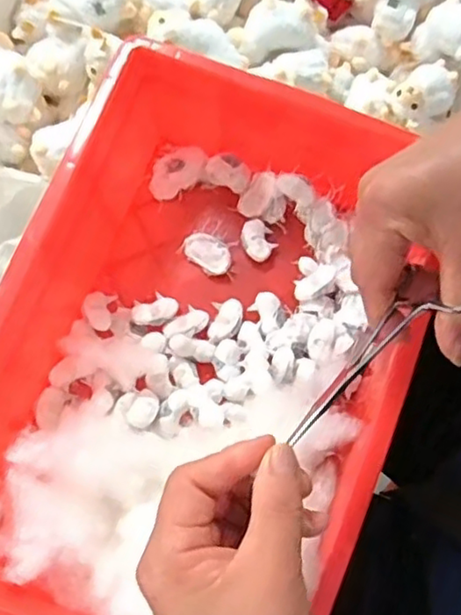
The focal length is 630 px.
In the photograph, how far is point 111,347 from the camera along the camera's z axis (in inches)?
17.65

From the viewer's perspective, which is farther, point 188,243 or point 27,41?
point 27,41

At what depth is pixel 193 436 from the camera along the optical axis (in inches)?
16.73

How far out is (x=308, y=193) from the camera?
470 millimetres

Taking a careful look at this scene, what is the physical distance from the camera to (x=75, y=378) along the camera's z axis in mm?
454

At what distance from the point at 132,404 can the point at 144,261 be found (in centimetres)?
11.9

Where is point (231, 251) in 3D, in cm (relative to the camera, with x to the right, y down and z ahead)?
(0.2, -3.9, 47.5)

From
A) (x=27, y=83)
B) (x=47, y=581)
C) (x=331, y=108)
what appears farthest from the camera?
(x=27, y=83)

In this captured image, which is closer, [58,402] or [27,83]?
[58,402]

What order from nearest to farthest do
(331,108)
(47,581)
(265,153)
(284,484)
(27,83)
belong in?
1. (284,484)
2. (47,581)
3. (331,108)
4. (265,153)
5. (27,83)

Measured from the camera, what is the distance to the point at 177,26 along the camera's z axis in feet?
2.742

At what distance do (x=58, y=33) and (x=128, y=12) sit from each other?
0.343 feet

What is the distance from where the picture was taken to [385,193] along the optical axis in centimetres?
30.3

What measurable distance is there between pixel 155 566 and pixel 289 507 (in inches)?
2.40

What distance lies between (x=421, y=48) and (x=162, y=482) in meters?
0.786

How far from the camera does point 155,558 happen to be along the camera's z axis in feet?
0.841

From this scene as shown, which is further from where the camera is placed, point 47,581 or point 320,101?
point 320,101

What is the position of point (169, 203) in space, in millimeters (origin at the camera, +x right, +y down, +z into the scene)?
(-45, -76, 498)

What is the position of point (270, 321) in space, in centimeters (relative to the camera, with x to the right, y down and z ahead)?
(3.0, 1.2, 45.6)

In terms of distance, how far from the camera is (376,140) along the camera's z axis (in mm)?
420

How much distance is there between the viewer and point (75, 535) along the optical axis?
14.34 inches

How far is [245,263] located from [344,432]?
16.1 cm

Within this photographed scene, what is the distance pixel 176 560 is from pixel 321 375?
0.695 ft
